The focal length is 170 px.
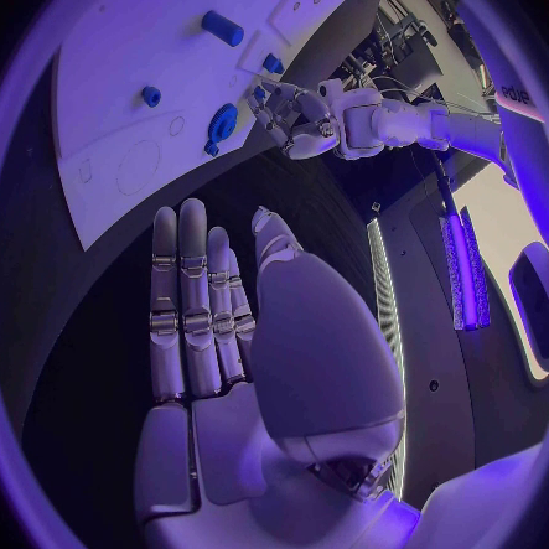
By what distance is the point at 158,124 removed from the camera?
133 mm

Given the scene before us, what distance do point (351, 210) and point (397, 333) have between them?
66.60 inches

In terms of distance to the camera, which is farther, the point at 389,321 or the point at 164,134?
the point at 389,321

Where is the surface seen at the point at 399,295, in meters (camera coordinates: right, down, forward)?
(1.603, 0.204, 1.772)

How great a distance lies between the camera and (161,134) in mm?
148

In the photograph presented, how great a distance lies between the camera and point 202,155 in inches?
10.48

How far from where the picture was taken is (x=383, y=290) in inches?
80.05

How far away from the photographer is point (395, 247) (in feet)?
6.99

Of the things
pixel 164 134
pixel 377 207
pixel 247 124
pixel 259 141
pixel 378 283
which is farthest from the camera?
pixel 377 207

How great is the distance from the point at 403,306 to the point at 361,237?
1126 mm

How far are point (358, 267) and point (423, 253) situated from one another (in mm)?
933

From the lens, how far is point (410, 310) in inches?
61.06

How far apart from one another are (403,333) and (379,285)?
0.75 m

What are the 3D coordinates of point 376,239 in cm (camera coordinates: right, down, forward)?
(178.8, -50.3, 260.1)

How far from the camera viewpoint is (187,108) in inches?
6.07

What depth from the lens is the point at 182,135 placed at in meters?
0.18

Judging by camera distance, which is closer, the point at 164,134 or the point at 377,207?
the point at 164,134
